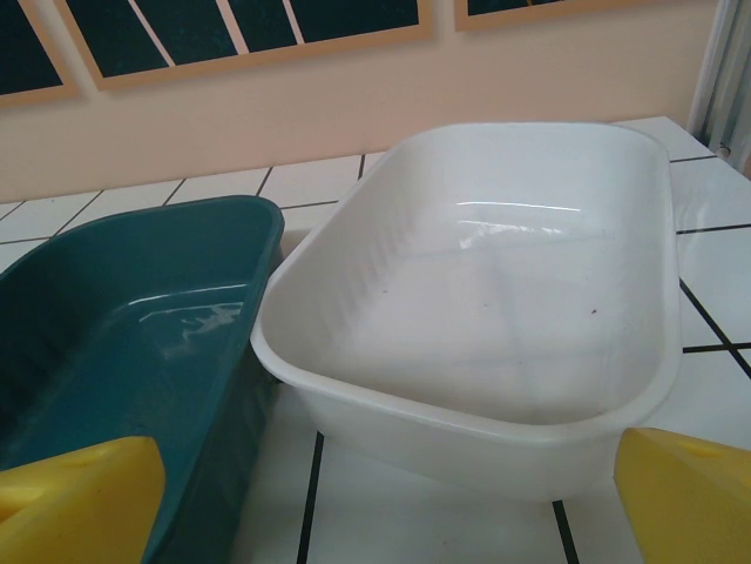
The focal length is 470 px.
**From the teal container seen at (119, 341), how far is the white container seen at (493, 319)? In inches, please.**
9.2 inches

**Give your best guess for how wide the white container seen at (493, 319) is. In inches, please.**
6.2 inches

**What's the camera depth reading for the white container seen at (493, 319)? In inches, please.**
10.4 inches

